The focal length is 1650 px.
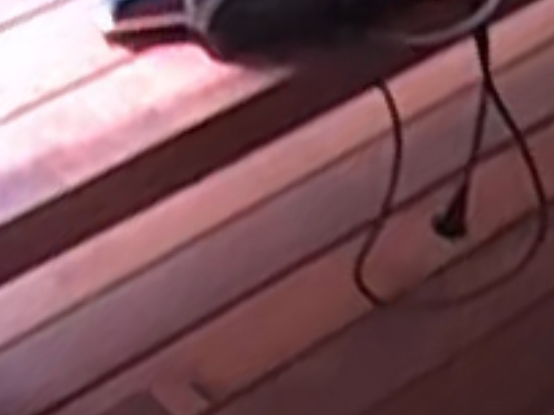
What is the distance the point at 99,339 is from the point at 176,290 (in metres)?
0.094

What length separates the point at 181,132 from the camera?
1272mm

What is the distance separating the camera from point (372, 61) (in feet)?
4.478

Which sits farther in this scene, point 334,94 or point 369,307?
point 369,307

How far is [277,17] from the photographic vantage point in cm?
130.4

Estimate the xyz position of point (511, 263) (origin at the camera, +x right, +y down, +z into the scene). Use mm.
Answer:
(239, 57, 1679)

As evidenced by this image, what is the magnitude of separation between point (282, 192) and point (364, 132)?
11.2cm

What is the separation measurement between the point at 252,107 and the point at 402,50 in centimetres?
16.1

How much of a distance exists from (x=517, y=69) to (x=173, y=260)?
0.531m

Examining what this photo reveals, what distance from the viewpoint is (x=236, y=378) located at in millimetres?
1593

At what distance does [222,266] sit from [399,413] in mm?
251

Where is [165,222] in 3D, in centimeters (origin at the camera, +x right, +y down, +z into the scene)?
(-11.4, 1.5, 168.3)

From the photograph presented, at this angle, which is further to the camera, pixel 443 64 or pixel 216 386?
pixel 443 64

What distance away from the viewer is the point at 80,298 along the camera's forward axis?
162.9 centimetres

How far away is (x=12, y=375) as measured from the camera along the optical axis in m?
1.592

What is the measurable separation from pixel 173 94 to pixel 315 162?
0.474 m

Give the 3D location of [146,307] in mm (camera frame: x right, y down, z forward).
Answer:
(-131, 100, 1657)

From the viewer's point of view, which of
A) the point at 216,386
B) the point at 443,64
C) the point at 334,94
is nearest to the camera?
the point at 334,94

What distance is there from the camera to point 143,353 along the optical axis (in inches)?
64.40

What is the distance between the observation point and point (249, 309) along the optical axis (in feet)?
5.444

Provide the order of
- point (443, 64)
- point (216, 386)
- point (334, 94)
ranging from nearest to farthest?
point (334, 94)
point (216, 386)
point (443, 64)

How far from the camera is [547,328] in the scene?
1652 mm
